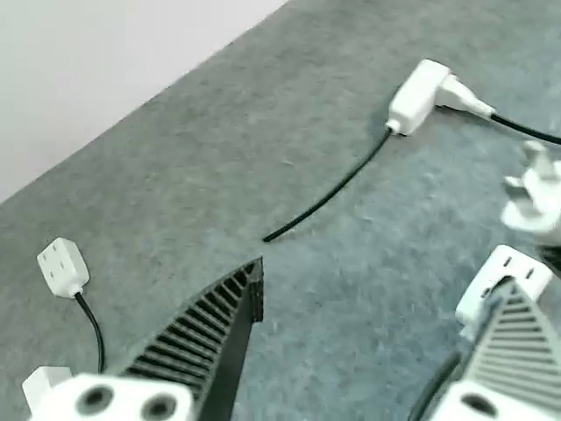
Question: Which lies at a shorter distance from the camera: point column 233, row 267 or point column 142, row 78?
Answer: Of point column 233, row 267 and point column 142, row 78, the camera is closer to point column 233, row 267.

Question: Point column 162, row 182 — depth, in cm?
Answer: The distance from the camera to point column 162, row 182 comes out to 36.9 cm.

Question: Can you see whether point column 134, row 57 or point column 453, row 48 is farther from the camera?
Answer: Of point column 134, row 57 and point column 453, row 48, the one farther from the camera is point column 134, row 57.

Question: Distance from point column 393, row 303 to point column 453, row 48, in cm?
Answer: Point column 453, row 48 and point column 393, row 303 sit about 21.1 cm from each other.

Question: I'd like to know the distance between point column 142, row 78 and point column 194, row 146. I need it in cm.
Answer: Measured point to point, point column 142, row 78 and point column 194, row 146 are 10.7 cm apart.

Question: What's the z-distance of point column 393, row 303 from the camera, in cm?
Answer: In camera coordinates, point column 393, row 303 has a depth of 24.7 cm.

